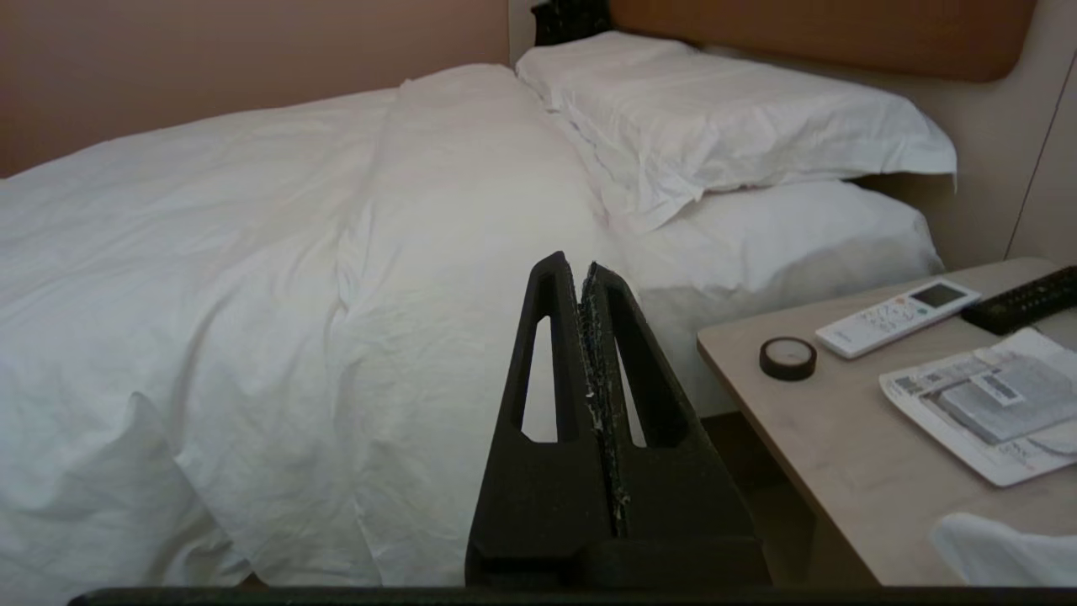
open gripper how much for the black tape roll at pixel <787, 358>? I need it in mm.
56 mm.
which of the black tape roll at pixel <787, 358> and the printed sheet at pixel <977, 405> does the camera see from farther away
The black tape roll.
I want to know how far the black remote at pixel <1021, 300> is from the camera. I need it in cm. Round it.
60 cm.
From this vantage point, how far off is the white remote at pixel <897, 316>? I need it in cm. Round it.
60 cm.
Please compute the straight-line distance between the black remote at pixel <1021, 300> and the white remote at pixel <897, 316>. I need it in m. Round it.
0.14 m.
